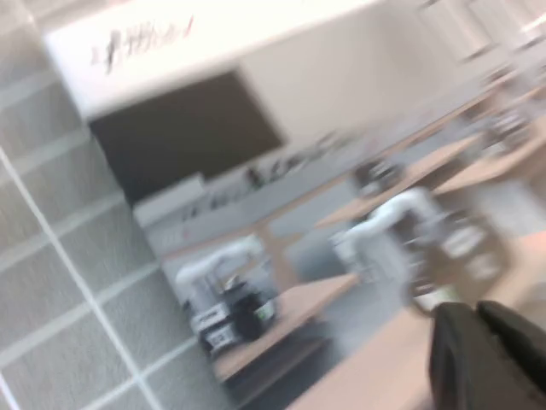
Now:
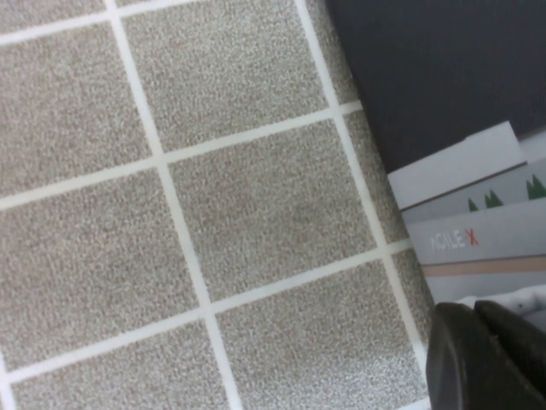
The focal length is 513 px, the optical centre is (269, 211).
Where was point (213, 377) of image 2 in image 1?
[105, 337]
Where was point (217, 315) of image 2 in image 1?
[101, 306]
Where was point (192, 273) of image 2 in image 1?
[84, 289]
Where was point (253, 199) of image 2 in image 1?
[108, 244]
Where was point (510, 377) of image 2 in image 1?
on the gripper
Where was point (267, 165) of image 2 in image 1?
[112, 225]
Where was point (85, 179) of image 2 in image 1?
[20, 258]
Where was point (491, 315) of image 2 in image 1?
on the gripper
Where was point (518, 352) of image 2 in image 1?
on the gripper
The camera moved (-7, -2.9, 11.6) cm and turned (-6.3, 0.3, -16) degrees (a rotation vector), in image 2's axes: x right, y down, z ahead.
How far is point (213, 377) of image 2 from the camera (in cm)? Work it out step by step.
Same point in image 1: (105, 337)
Lens distortion: small
Without the rotation = (105, 337) rotated by (6.3, -0.3, 16) degrees = (84, 230)
Shift in y = 230 − 377 = -147 px
Pixels from centre = 230 − 211 = 19 px
Depth = (focal length × move down − pixels from centre × move ahead) ÷ shift = (513 × (-2.9) − 19 × 11.6) ÷ (-147) = (-1487.7 − 220.4) ÷ (-147) = -1708.1 ÷ (-147) = 11.6 cm
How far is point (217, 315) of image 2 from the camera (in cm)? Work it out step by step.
Same point in image 1: (101, 306)
Lens distortion: small
Without the rotation = (101, 306) rotated by (6.3, -0.3, 16) degrees = (88, 200)
Shift in x = 88 − 217 = -129 px
Pixels from centre = 88 − 269 = -181 px
Depth = (focal length × move right − pixels from centre × move ahead) ÷ shift = (513 × (-7) − (-181) × 11.6) ÷ (-129) = (-3591 − (-2099.6)) ÷ (-129) = -1491.4 ÷ (-129) = 11.6 cm
